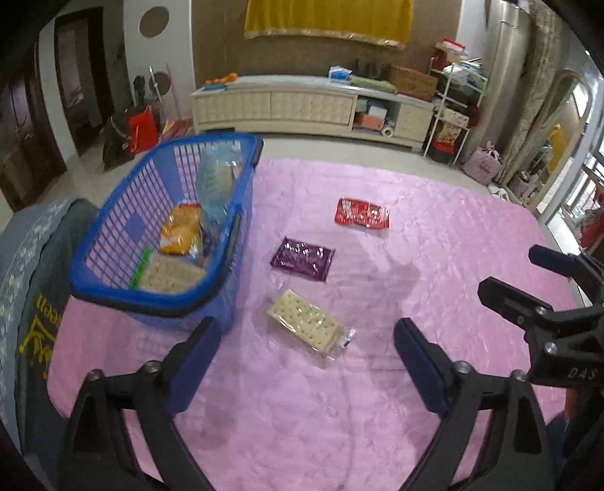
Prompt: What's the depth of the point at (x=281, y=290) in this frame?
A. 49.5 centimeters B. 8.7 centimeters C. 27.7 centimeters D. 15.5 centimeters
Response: C.

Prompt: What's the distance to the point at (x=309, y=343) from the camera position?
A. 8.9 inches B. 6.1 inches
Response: A.

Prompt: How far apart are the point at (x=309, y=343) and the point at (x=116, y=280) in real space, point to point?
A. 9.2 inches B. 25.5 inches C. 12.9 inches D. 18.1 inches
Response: A.

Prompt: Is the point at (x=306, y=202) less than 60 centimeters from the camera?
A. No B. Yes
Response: B.

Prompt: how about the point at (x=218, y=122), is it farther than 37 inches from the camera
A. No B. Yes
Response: B.

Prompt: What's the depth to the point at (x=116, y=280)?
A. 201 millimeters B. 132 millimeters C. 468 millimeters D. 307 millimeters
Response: A.

